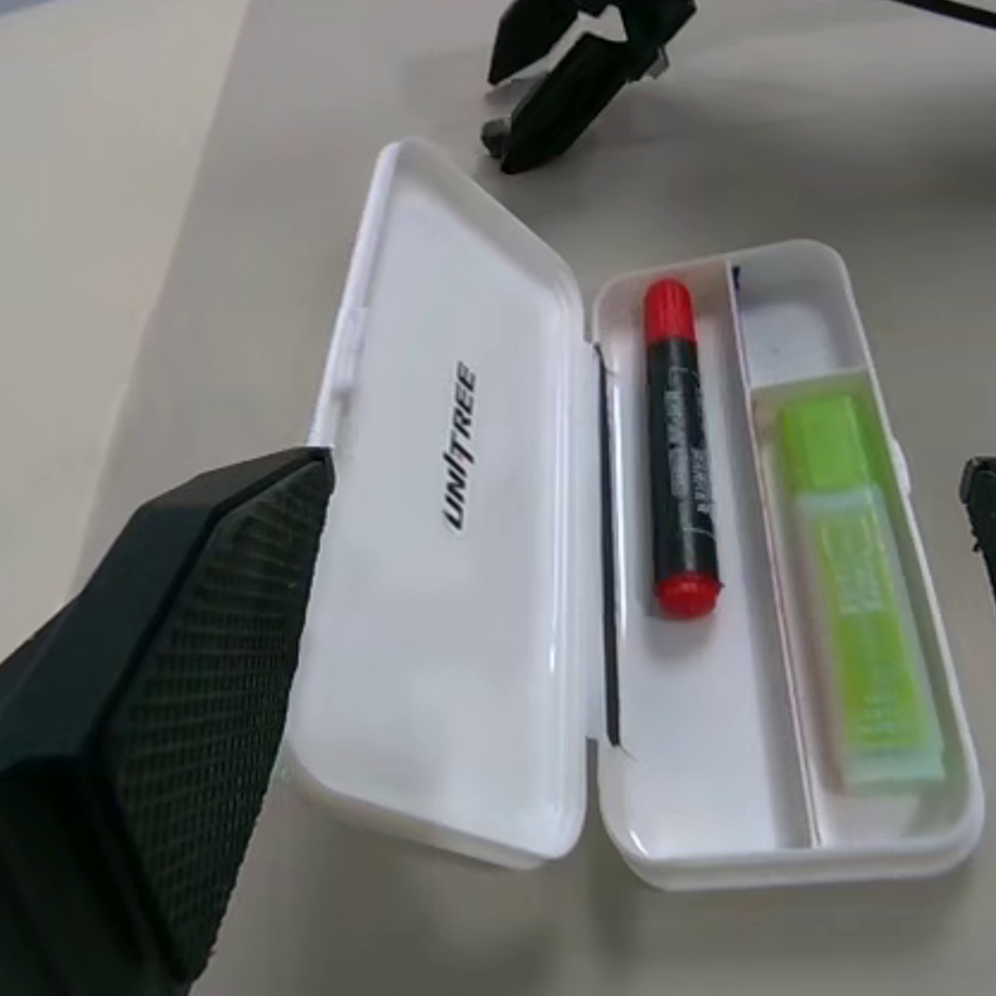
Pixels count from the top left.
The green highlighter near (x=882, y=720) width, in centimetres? I'd put it at 2.4 cm.
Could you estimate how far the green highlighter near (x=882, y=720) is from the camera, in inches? About 8.5 in from the camera.
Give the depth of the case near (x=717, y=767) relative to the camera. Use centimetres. Its depth is about 22.4 cm.
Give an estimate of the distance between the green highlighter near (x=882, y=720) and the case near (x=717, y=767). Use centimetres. I'd say 4.0 cm.
